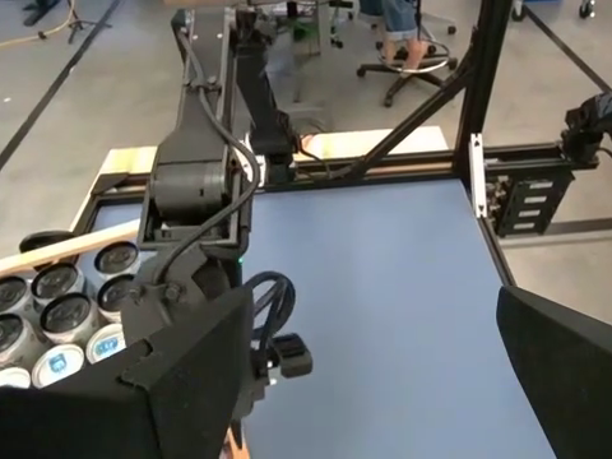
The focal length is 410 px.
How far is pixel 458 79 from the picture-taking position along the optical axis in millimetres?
689

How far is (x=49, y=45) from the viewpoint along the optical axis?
145.69 inches

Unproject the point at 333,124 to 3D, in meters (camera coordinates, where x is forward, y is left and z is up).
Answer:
(2.495, -0.170, 0.635)

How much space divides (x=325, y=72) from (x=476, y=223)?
2478mm

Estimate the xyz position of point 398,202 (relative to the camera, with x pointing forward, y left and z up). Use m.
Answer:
(0.790, -0.180, 0.053)

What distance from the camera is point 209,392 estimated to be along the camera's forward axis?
8.1 cm

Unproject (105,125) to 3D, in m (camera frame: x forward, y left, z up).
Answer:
(2.738, 1.278, 0.665)

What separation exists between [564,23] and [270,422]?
13.288 ft

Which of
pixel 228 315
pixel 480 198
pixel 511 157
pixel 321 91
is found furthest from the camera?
pixel 321 91

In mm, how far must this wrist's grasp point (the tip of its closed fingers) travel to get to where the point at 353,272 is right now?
581

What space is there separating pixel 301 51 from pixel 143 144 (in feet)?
4.728

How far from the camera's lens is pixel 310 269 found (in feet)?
2.291

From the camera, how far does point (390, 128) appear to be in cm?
240.5

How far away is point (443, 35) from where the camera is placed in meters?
3.122

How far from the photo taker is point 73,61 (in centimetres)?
344.9

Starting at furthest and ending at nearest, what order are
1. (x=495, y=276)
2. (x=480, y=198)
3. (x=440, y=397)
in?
(x=480, y=198)
(x=495, y=276)
(x=440, y=397)

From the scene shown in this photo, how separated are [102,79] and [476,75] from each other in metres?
3.236

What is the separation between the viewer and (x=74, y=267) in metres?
0.530

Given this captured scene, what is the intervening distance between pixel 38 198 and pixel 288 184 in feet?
6.672

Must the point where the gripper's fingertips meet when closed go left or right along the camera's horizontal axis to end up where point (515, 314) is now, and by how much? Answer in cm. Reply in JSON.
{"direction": "right", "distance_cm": 3.1}

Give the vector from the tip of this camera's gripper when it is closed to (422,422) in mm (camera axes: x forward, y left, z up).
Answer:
(398, -129, -224)

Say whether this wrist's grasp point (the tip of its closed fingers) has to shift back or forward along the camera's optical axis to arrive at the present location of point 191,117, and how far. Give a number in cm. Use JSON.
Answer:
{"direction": "forward", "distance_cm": 23.0}

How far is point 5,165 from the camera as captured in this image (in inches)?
100.12

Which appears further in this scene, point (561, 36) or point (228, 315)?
point (561, 36)

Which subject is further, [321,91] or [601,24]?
[601,24]

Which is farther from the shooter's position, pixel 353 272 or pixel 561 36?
pixel 561 36

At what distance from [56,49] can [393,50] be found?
2844 millimetres
